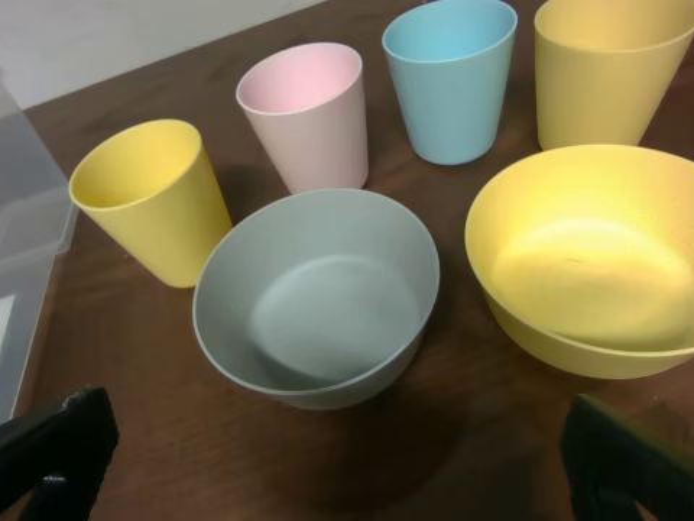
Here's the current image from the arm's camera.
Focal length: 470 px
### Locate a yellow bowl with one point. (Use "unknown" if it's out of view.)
<623, 261>

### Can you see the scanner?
no

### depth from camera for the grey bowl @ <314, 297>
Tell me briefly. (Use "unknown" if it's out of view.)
From the viewpoint of this photo, the grey bowl @ <314, 297> is 27.0 cm away.

